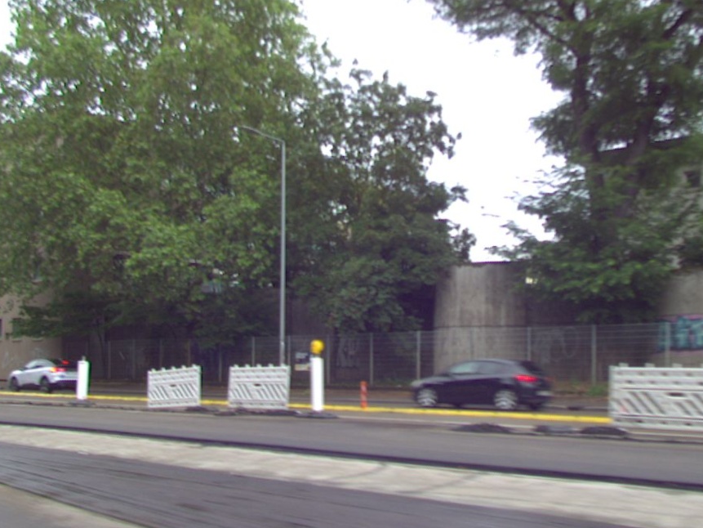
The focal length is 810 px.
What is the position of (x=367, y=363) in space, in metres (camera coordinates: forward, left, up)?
(39.21, -0.81, -4.67)

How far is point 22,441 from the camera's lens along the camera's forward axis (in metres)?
15.1

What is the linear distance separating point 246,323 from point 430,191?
434 inches

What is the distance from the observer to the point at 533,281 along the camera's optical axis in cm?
2880

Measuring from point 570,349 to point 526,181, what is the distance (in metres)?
7.34

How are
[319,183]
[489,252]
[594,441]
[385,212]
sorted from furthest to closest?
1. [319,183]
2. [385,212]
3. [489,252]
4. [594,441]

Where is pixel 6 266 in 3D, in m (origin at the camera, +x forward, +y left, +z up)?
(46.33, 19.42, -0.20)

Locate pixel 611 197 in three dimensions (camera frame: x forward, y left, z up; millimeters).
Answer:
(27309, -8624, 2125)

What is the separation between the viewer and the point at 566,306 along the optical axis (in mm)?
29149

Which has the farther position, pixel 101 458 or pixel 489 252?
pixel 489 252

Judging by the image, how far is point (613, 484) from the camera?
8504 mm

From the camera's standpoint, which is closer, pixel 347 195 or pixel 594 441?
pixel 594 441

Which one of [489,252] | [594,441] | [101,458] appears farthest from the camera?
[489,252]

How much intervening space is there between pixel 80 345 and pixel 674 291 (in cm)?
3739

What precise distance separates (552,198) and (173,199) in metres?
26.0

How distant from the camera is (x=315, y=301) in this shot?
41.5m

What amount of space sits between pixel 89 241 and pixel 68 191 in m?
3.36

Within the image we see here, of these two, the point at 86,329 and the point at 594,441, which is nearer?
the point at 594,441

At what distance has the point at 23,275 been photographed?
45.9 m

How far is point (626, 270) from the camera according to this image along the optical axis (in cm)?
2628

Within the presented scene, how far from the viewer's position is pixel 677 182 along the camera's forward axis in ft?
98.5

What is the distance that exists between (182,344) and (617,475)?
37.9 m

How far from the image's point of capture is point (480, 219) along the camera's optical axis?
2889cm
